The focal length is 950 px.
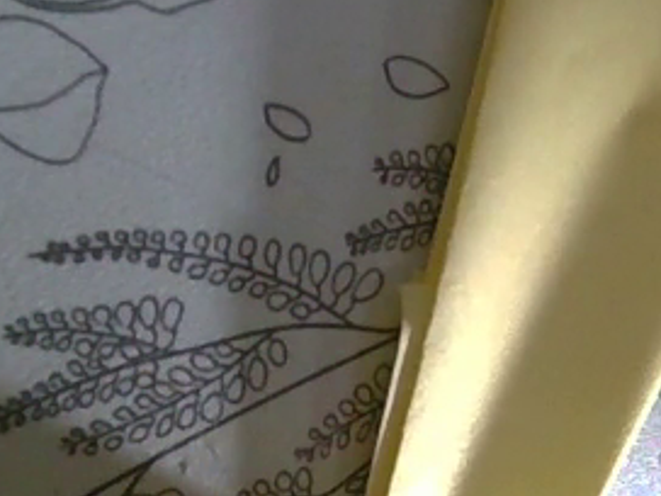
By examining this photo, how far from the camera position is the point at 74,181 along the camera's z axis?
0.067 meters

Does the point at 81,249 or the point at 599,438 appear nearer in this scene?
the point at 81,249

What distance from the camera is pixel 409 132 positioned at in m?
0.083

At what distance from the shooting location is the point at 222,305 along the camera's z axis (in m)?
0.075

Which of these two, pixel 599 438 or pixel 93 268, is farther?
pixel 599 438

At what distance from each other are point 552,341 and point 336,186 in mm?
32

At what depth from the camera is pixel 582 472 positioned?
0.336 ft

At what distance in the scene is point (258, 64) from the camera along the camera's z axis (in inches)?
2.91

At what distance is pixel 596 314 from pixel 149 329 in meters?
0.051

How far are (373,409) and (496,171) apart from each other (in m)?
0.025

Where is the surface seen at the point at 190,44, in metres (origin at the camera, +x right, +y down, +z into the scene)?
(-0.010, -0.015, 0.071)

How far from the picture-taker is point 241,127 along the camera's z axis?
7.4cm

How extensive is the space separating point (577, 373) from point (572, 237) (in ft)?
0.050

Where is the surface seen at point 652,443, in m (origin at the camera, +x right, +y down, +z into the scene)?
(0.039, 0.023, 0.109)

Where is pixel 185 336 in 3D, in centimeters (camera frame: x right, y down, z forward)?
(-1.1, 0.7, 7.3)

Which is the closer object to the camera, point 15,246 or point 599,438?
point 15,246

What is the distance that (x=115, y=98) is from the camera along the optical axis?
6.8 centimetres

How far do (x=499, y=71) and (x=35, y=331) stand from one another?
4.7cm

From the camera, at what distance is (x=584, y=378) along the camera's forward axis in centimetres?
10.0

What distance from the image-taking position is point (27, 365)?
6.7cm

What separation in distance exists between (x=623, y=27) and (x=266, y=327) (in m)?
0.048
